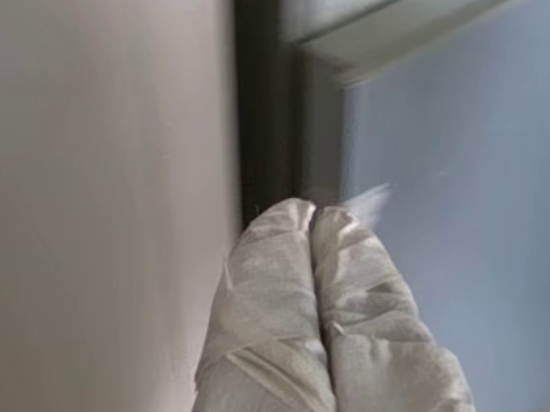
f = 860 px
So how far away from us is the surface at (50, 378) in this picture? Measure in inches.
23.3 inches.
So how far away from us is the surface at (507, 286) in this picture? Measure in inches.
35.2 inches.
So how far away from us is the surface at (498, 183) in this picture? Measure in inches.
29.5 inches.
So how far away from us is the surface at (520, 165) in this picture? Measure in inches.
30.1 inches.
